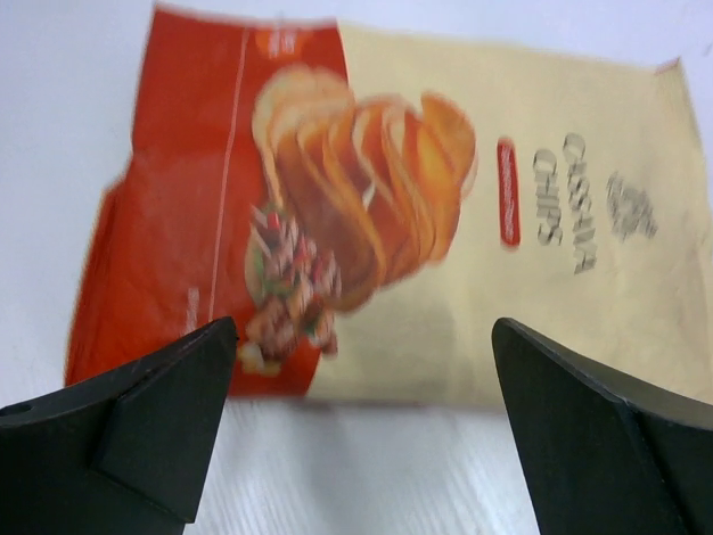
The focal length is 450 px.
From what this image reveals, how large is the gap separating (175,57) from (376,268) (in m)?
0.129

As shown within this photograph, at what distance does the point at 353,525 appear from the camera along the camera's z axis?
181 mm

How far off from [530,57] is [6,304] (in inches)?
11.38

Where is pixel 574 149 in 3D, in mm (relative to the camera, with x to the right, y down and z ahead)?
(114, -62, 231)

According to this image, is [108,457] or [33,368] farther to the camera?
[33,368]

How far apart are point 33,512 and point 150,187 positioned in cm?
13.6

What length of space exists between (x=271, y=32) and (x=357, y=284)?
0.406 feet

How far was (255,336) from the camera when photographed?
17.1 cm

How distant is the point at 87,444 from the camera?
72 mm

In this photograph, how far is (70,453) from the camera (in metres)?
0.068

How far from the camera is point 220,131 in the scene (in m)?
0.185

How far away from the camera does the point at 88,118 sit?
0.749ft

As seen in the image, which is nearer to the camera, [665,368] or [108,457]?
[108,457]

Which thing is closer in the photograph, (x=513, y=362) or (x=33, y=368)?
(x=513, y=362)

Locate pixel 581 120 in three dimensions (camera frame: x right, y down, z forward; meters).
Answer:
(0.120, -0.079, 0.236)

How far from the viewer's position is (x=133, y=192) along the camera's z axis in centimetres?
17.6

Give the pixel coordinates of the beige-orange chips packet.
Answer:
(393, 212)

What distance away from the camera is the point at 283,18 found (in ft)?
0.822
